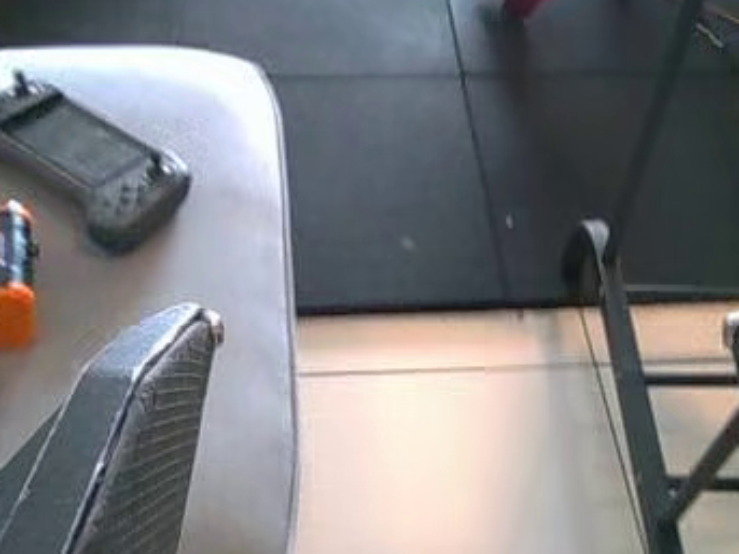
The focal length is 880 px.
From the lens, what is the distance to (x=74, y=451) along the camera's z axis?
0.081m

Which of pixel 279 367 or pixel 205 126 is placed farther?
pixel 205 126

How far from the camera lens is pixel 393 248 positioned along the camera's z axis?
110.7cm

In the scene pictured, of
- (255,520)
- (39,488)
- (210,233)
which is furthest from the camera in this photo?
(210,233)

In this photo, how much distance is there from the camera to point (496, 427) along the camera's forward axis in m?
0.973

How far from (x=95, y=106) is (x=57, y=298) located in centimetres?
20.7

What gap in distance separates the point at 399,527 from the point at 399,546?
19mm

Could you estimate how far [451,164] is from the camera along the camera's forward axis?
1.205m

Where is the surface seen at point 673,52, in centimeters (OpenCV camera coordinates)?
(25.4, -18.8, 72.3)

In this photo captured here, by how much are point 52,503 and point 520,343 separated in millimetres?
994

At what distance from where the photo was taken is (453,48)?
136.6cm

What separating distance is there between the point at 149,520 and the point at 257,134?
694 millimetres

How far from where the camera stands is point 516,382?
101.0 centimetres

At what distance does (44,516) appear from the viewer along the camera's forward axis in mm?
75

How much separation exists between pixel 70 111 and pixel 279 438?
322mm

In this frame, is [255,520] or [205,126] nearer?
[255,520]

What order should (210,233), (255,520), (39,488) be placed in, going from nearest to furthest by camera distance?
(39,488) → (255,520) → (210,233)

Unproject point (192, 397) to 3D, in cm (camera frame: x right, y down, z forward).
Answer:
(-2.1, 1.4, 10.7)

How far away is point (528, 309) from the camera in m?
1.077

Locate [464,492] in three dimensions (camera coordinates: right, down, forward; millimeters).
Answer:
(97, 221, 923)

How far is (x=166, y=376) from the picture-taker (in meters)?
0.096

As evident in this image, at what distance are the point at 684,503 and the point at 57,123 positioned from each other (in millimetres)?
588
